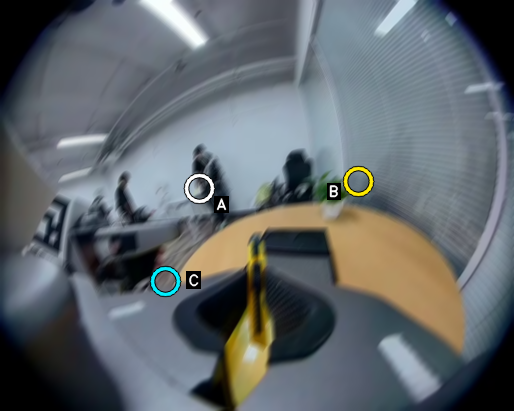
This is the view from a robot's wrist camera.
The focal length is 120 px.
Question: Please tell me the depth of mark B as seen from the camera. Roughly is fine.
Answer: Depth: 3 feet.

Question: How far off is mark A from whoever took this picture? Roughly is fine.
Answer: I'd estimate 9 feet.

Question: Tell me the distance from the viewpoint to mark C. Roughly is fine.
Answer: It's 4 feet away.

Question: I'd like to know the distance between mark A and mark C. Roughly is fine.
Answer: 7 feet

